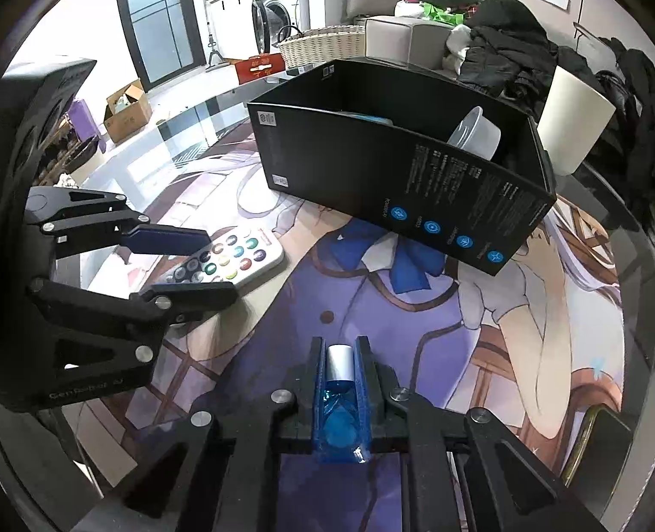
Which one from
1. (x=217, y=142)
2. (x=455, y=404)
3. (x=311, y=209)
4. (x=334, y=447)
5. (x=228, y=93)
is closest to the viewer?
(x=334, y=447)

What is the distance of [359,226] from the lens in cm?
16.9

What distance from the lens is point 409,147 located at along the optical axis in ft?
0.363

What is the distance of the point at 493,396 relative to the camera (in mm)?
108

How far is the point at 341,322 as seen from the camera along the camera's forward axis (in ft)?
0.448

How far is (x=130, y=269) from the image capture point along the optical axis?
163mm

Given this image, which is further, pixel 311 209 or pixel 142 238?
pixel 311 209

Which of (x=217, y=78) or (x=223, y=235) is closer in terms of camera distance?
(x=223, y=235)

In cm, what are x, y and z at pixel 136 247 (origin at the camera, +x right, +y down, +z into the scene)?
(-11.1, -1.2, 12.3)

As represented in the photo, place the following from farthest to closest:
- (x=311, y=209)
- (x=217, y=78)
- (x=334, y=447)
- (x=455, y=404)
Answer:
(x=217, y=78), (x=311, y=209), (x=455, y=404), (x=334, y=447)

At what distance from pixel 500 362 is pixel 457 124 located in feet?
0.609

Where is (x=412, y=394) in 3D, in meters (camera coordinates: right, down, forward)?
(0.028, 0.042, 0.076)

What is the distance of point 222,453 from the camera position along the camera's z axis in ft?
0.196

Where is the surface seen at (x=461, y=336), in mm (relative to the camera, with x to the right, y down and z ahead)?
(74, 38, 127)

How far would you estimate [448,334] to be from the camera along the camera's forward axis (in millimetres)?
129

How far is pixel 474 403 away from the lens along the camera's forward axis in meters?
0.108

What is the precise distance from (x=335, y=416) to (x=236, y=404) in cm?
5.6

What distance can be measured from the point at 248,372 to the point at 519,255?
0.192 m

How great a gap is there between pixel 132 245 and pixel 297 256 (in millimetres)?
102

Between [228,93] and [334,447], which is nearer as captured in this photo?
[334,447]

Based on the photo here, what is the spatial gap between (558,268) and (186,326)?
0.266 meters

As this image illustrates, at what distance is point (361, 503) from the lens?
86 mm

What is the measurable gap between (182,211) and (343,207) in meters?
0.132
